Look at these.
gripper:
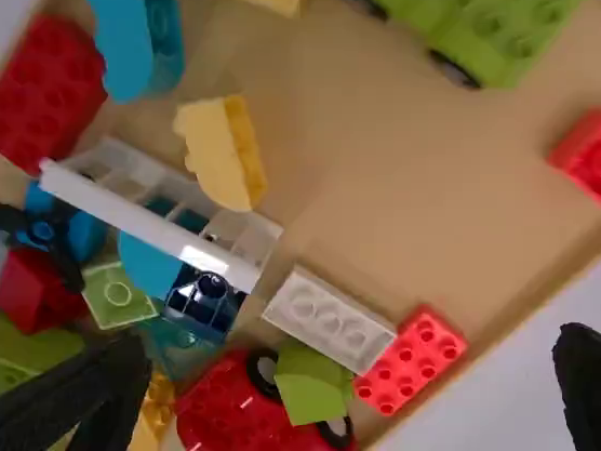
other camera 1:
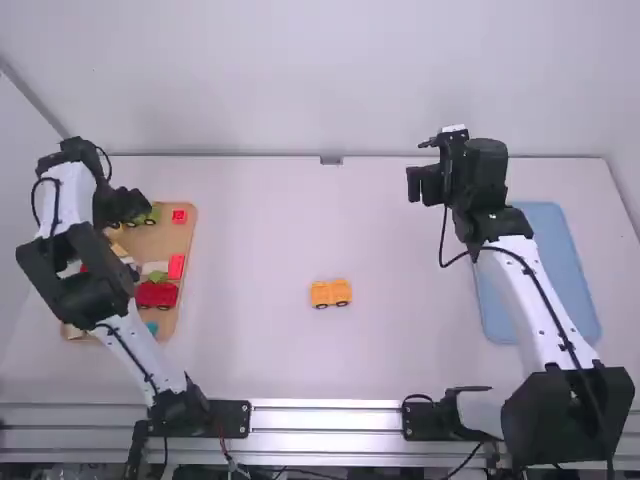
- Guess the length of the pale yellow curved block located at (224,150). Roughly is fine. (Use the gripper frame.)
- around 47 mm
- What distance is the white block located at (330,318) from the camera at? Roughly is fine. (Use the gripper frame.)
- Depth: 210 mm.
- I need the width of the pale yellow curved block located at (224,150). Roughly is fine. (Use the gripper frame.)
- That'd be about 31 mm.
